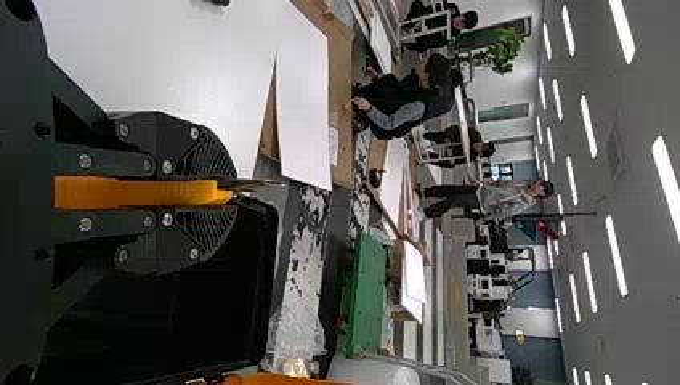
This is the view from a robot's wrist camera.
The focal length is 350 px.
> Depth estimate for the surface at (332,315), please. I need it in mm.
Looks like 2373 mm.
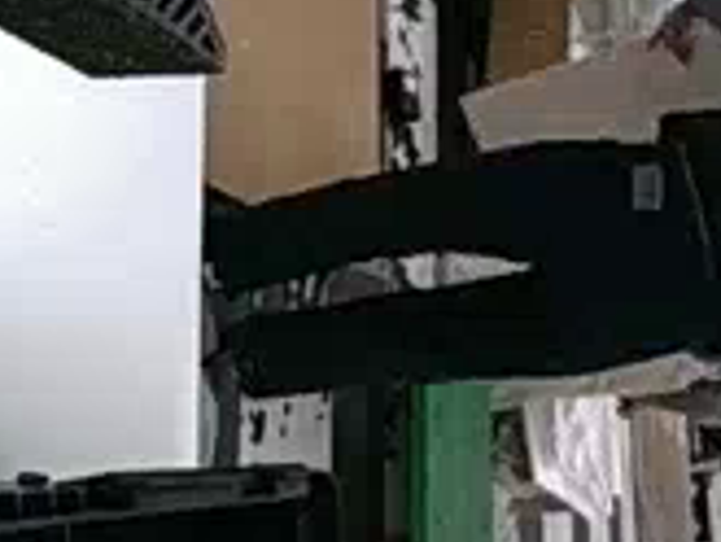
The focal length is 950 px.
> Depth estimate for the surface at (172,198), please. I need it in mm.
Looks like 638 mm.
